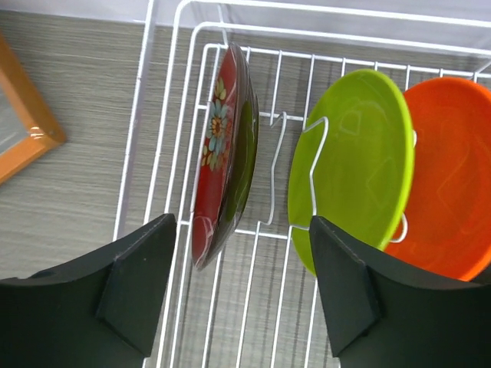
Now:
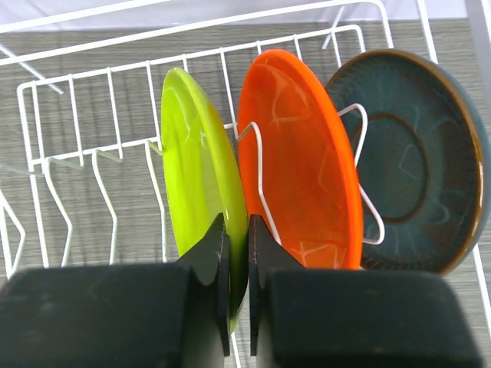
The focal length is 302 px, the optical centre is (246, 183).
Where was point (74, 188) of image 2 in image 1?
hidden
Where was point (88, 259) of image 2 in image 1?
hidden
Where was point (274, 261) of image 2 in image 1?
on the gripper
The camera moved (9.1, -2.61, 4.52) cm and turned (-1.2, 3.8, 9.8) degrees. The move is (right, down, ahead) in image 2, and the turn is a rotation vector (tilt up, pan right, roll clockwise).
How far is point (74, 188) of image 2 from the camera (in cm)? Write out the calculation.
Same point in image 1: hidden, so can't triangulate
Estimated depth ≈ 25.3 cm
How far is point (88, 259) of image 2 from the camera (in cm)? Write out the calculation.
Same point in image 1: hidden, so can't triangulate
Estimated depth ≈ 25.2 cm
